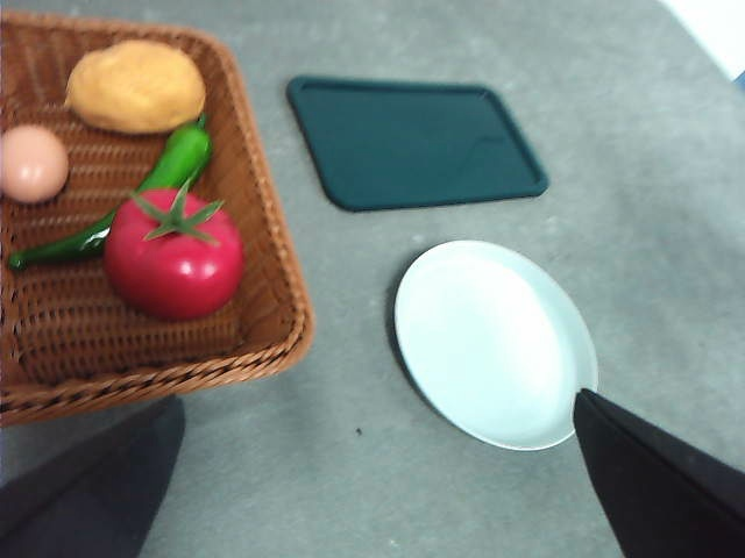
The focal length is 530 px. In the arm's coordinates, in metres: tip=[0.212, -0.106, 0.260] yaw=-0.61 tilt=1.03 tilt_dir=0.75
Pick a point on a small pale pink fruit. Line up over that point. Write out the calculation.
Small pale pink fruit: at (32, 163)
Going straight down, the gripper lands: below the image
Gap right in the image: about -0.174 m
Gap up in the image: about 0.210 m
Image right, in the arm's axes = (cos(yaw), sin(yaw)) = (cos(-0.61), sin(-0.61)) = (0.820, -0.573)
Image up, in the arm's axes = (-sin(yaw), cos(yaw)) = (0.573, 0.820)
Move = gap right * image right + gap up * image up = -0.174 * (0.820, -0.573) + 0.210 * (0.573, 0.820) = (-0.022, 0.272) m
New position = tip + move = (0.212, -0.106) + (-0.022, 0.272) = (0.190, 0.166) m
Distance to move = sqrt((-0.022)^2 + 0.272^2) = 0.273 m
Lined up already (within 0.02 m)? 0.273 >= 0.02, so no
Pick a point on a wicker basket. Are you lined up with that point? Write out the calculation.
Wicker basket: at (272, 267)
Going straight down, the gripper lands: below the image
Gap right in the image: about -0.017 m
Gap up in the image: about 0.167 m
Image right, in the arm's axes = (cos(yaw), sin(yaw)) = (cos(-0.61), sin(-0.61)) = (0.820, -0.573)
Image up, in the arm's axes = (-sin(yaw), cos(yaw)) = (0.573, 0.820)
Move = gap right * image right + gap up * image up = -0.017 * (0.820, -0.573) + 0.167 * (0.573, 0.820) = (0.082, 0.147) m
New position = tip + move = (0.212, -0.106) + (0.082, 0.147) = (0.294, 0.041) m
Distance to move = sqrt(0.082^2 + 0.147^2) = 0.168 m
Lined up (within 0.02 m)? 0.168 >= 0.02, so no
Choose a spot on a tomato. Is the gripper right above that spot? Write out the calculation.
Tomato: at (175, 256)
Going straight down, the gripper lands: below the image
Gap right in the image: about -0.074 m
Gap up in the image: about 0.141 m
Image right, in the arm's axes = (cos(yaw), sin(yaw)) = (cos(-0.61), sin(-0.61)) = (0.820, -0.573)
Image up, in the arm's axes = (-sin(yaw), cos(yaw)) = (0.573, 0.820)
Move = gap right * image right + gap up * image up = -0.074 * (0.820, -0.573) + 0.141 * (0.573, 0.820) = (0.020, 0.158) m
New position = tip + move = (0.212, -0.106) + (0.020, 0.158) = (0.232, 0.052) m
Distance to move = sqrt(0.020^2 + 0.158^2) = 0.159 m
Lined up (within 0.02 m)? 0.159 >= 0.02, so no
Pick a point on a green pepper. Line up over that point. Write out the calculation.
Green pepper: at (175, 163)
Going straight down, the gripper lands: below the image
Gap right in the image: about -0.095 m
Gap up in the image: about 0.242 m
Image right, in the arm's axes = (cos(yaw), sin(yaw)) = (cos(-0.61), sin(-0.61)) = (0.820, -0.573)
Image up, in the arm's axes = (-sin(yaw), cos(yaw)) = (0.573, 0.820)
Move = gap right * image right + gap up * image up = -0.095 * (0.820, -0.573) + 0.242 * (0.573, 0.820) = (0.061, 0.253) m
New position = tip + move = (0.212, -0.106) + (0.061, 0.253) = (0.273, 0.147) m
Distance to move = sqrt(0.061^2 + 0.253^2) = 0.260 m
Lined up already (within 0.02 m)? 0.260 >= 0.02, so no
